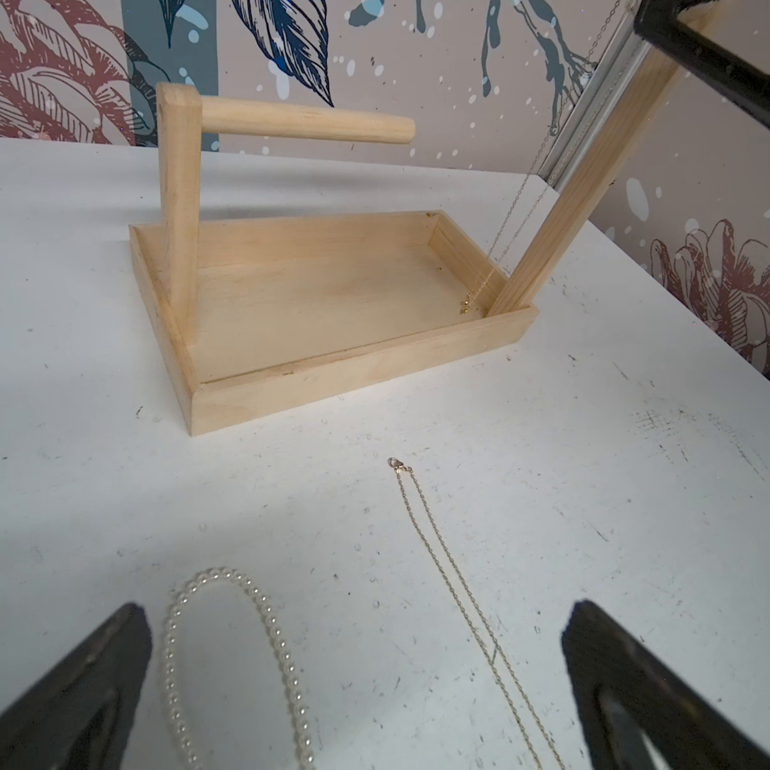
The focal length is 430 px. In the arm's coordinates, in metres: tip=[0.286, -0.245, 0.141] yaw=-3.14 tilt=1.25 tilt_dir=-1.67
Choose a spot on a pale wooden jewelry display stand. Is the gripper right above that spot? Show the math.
Pale wooden jewelry display stand: at (327, 300)
Spot straight below the gripper: (269, 720)
Gap right in the image ≈ 0.011 m
Gap up in the image ≈ 0.269 m
Image right, in the arm's axes = (cos(yaw), sin(yaw)) = (cos(-3.14), sin(-3.14)) = (-1.000, -0.002)
Image up, in the arm's axes = (-sin(yaw), cos(yaw)) = (0.002, -1.000)
Move = gap right × image right + gap up × image up = 0.011 × (-1.000, -0.002) + 0.269 × (0.002, -1.000) = (-0.010, -0.269) m
Goal = tip + move = (0.286, -0.245) + (-0.010, -0.269) = (0.276, -0.514) m
Distance to move = √((-0.010)² + (-0.269)²) = 0.269 m
Lined up (within 0.02 m)? 0.269 ≥ 0.02, so no
